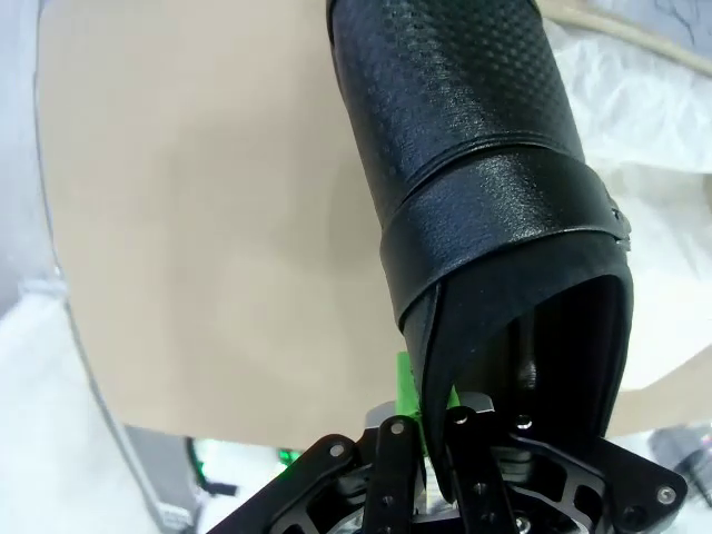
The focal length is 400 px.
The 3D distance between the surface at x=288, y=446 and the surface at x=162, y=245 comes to 0.34 meters.
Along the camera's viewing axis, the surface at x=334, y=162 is 0.37 meters out.
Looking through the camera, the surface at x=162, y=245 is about 0.40 meters away.
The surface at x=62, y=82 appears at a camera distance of 0.31 meters.
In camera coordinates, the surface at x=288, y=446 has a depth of 0.55 meters.
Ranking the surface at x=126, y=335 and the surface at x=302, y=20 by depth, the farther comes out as the surface at x=126, y=335.
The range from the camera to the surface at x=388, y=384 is 0.49 meters.
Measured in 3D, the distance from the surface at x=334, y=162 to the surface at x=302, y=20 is 0.14 meters.
